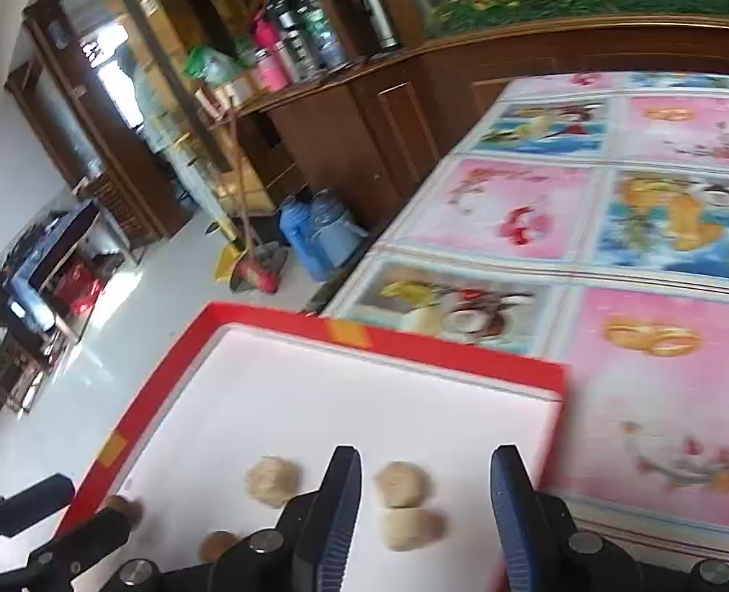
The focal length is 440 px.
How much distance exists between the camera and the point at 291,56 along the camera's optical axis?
1522 millimetres

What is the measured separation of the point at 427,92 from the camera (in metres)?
1.325

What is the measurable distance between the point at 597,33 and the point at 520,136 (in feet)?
2.721

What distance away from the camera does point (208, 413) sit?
27.8 cm

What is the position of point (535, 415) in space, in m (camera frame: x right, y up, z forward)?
(0.079, -0.054, 0.189)

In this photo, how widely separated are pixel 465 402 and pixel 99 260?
434.6 cm

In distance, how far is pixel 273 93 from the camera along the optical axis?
1.595m

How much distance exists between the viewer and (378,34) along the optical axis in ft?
4.449

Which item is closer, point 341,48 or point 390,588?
point 390,588

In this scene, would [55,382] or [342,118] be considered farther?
[55,382]

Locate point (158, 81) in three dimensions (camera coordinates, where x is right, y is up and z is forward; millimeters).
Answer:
(-1047, 1083, 1864)

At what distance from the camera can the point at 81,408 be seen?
2.136 meters

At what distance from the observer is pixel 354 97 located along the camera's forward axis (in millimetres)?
1320

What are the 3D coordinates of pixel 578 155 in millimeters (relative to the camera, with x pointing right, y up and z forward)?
(185, 132, 351)

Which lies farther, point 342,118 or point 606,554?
point 342,118

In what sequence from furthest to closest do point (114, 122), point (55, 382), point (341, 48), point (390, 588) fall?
1. point (114, 122)
2. point (55, 382)
3. point (341, 48)
4. point (390, 588)

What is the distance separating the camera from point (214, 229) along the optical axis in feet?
9.982

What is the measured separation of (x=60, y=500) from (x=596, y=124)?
525 mm

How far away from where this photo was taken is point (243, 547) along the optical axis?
7.2 centimetres

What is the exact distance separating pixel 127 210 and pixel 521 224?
3.905 metres

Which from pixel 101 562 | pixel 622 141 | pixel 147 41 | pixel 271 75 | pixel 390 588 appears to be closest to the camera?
pixel 390 588

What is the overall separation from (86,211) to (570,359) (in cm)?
373.1

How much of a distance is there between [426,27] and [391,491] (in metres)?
1.411
